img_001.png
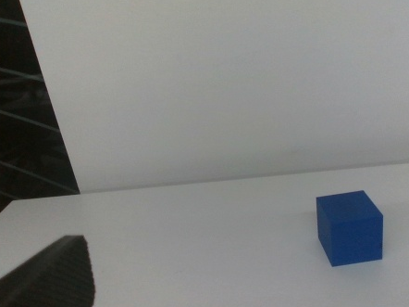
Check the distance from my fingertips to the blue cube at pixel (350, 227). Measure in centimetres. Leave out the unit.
29.0
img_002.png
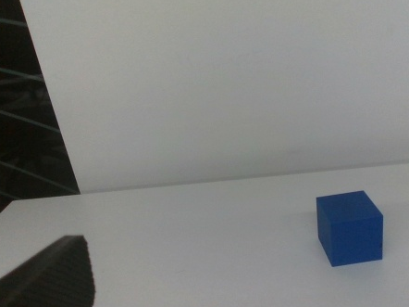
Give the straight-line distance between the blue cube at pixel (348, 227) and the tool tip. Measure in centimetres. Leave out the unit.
28.8
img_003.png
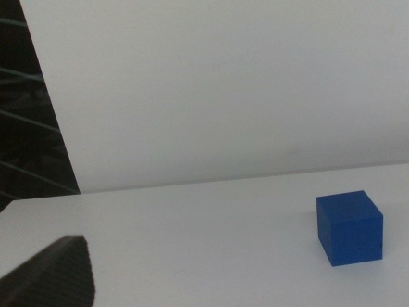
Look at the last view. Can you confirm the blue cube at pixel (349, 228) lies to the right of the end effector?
yes
